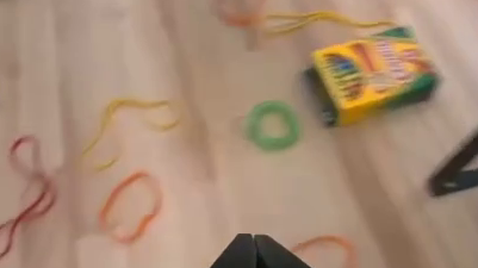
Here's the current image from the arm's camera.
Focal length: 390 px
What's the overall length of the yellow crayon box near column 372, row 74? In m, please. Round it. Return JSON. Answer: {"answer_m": 0.10}
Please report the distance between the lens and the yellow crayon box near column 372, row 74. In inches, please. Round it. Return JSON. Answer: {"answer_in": 14}
